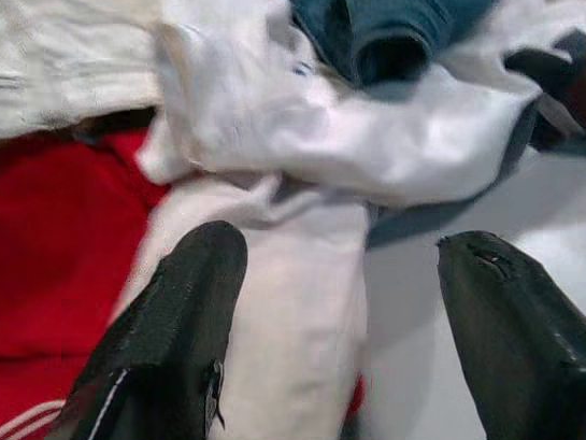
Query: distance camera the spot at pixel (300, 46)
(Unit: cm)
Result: 28.3 centimetres.
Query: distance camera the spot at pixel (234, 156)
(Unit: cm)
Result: 17.5 centimetres.
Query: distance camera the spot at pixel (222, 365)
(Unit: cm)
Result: 8.6 centimetres.
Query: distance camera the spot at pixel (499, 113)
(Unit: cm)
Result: 20.6 centimetres.
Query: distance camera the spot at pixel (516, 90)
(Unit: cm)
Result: 21.2 centimetres.
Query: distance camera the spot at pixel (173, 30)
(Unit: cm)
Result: 17.0 centimetres.
